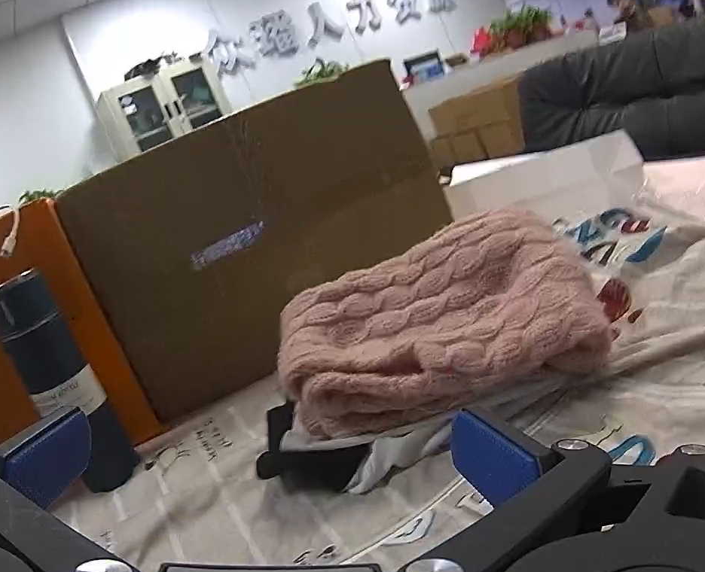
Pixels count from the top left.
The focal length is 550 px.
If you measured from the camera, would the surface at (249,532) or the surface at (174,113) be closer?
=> The surface at (249,532)
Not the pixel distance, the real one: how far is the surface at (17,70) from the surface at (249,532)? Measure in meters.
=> Around 4.01 m
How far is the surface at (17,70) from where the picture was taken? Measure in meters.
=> Around 3.22 m
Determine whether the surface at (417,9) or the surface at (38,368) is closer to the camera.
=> The surface at (38,368)
